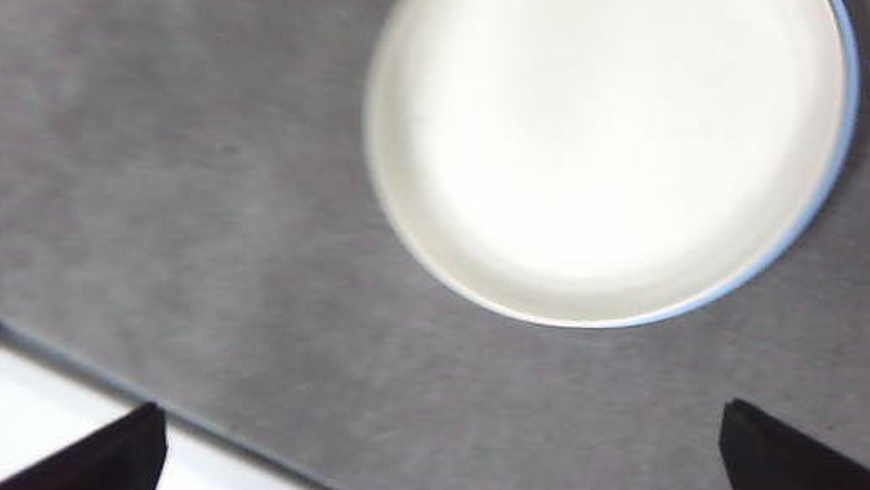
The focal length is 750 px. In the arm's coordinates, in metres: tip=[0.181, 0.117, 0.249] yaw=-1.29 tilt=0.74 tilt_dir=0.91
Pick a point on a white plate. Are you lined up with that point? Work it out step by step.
White plate: at (614, 81)
Where the gripper would land, going straight down: (695, 416)
Offset right in the image: about -0.025 m
Offset up in the image: about 0.153 m
Image right, in the arm's axes = (cos(yaw), sin(yaw)) = (cos(-1.29), sin(-1.29)) = (0.277, -0.961)
Image up, in the arm's axes = (-sin(yaw), cos(yaw)) = (0.961, 0.277)
Move = offset right * image right + offset up * image up = -0.025 * (0.277, -0.961) + 0.153 * (0.961, 0.277) = (0.140, 0.066) m
New position = tip + move = (0.181, 0.117) + (0.140, 0.066) = (0.321, 0.183) m
Length of the move = sqrt(0.140^2 + 0.066^2) = 0.155 m
Lined up (within 0.02 m)? 0.155 >= 0.02, so no
